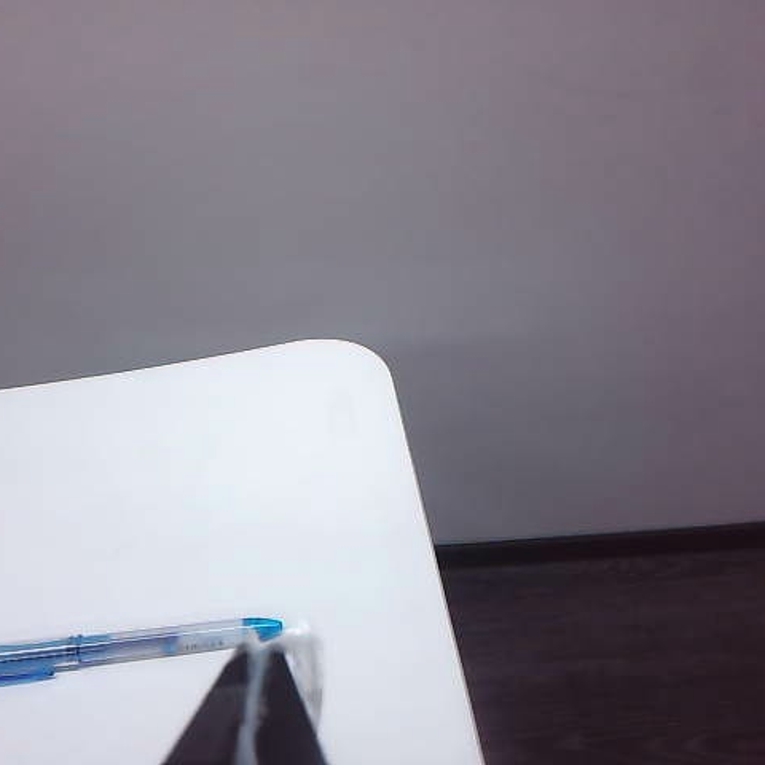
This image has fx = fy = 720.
<question>how far do the fingers have to go forward to get to the pen near <11, 662></question>
<answer>Approximately 139 mm</answer>
<question>Right or left: which way to slide the gripper toward the pen near <11, 662>?</question>
<answer>Left</answer>
